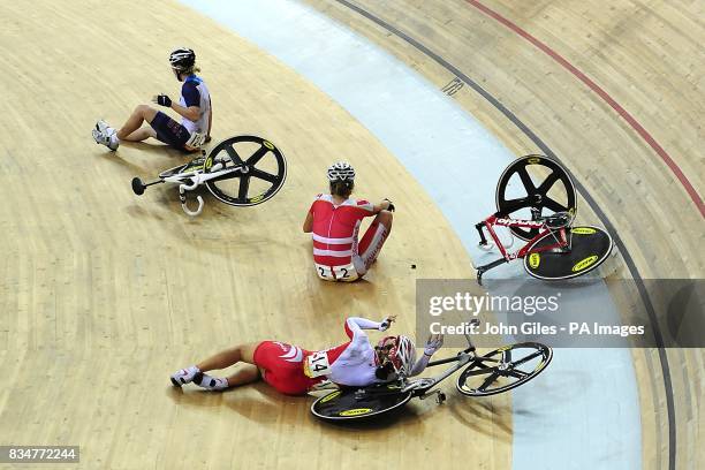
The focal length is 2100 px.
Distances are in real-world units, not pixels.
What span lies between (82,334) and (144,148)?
3.76 m

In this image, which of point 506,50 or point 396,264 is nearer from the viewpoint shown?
point 396,264

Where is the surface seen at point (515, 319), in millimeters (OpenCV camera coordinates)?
(934, 485, 12062)

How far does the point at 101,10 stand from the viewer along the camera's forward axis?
18.9 m

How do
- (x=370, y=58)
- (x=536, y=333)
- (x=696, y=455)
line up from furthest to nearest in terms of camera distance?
(x=370, y=58) > (x=536, y=333) > (x=696, y=455)

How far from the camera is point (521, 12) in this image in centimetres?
1683

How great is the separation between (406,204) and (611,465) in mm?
4180

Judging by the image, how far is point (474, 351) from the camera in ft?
35.6

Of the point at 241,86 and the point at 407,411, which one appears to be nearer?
the point at 407,411

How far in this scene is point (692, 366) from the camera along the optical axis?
10914mm

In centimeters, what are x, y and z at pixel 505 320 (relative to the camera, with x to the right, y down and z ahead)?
(87, 49, 1205)

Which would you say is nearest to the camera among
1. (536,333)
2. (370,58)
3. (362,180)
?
(536,333)

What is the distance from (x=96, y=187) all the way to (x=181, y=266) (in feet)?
5.30

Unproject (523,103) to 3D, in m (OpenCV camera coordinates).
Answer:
(1.26, -0.97, 15.50)

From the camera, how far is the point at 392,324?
1183 centimetres

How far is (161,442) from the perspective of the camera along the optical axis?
10.1 metres

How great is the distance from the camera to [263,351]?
1062cm

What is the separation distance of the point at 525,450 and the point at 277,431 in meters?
1.22

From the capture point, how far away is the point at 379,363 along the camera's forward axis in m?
10.3

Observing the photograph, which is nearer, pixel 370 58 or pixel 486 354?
pixel 486 354

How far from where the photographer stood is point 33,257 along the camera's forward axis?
12437 millimetres

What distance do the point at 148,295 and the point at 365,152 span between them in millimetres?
3416

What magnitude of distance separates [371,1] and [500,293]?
656 centimetres
